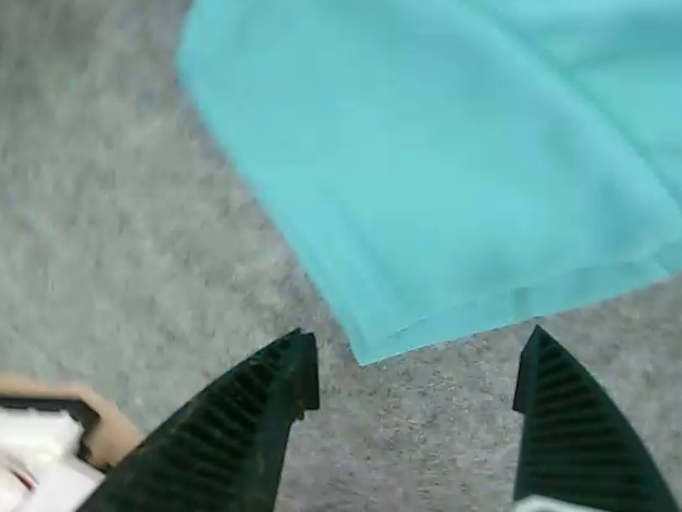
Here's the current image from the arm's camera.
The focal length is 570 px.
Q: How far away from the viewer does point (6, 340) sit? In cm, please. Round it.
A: Its depth is about 23 cm.
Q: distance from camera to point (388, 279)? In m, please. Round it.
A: Close to 0.19 m.
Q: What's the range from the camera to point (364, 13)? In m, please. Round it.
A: Looks like 0.14 m.
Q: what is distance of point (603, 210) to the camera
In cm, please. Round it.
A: Looks like 16 cm.
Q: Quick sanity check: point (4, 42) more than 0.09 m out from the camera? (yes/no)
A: yes
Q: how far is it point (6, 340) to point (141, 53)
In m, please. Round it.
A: Roughly 0.14 m.
